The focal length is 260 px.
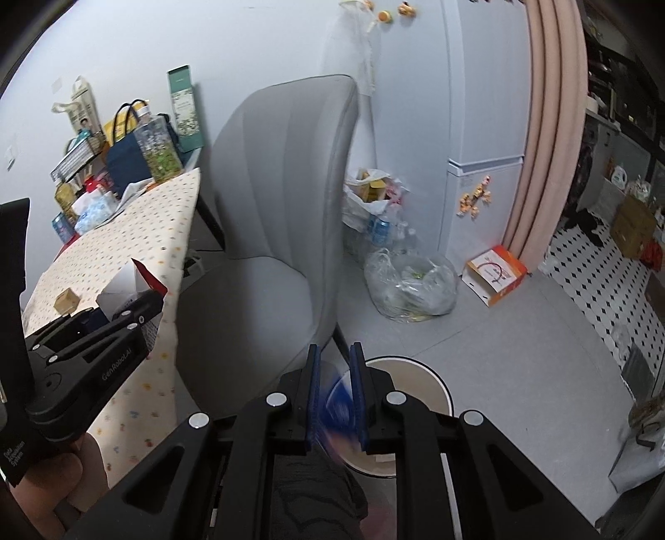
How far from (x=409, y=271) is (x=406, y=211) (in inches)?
11.91

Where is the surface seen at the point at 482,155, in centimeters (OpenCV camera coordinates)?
(50.1, -43.1, 66.3)

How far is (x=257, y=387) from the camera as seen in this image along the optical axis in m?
0.462

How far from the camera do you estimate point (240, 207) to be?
630mm

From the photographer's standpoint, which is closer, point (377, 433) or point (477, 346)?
point (377, 433)

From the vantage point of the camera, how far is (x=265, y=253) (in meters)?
0.710

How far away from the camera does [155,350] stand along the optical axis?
0.209m

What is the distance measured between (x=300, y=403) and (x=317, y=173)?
1.086ft

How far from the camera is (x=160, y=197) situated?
45.0 cm

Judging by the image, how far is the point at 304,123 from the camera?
404 mm

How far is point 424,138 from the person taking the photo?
2.436 ft

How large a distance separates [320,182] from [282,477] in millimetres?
406

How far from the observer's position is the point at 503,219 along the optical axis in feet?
3.120

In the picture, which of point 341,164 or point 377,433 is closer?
point 377,433

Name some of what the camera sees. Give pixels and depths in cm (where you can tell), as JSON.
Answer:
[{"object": "clear plastic bag", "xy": [412, 287]}, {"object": "white fridge", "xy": [482, 125], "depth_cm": 57.9}, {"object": "round white bin", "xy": [420, 372], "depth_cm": 46.7}]

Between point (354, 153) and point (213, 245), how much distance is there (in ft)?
2.658

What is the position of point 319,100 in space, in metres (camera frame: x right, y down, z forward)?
(-0.022, -0.311, 0.349)

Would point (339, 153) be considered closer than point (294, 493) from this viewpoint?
No
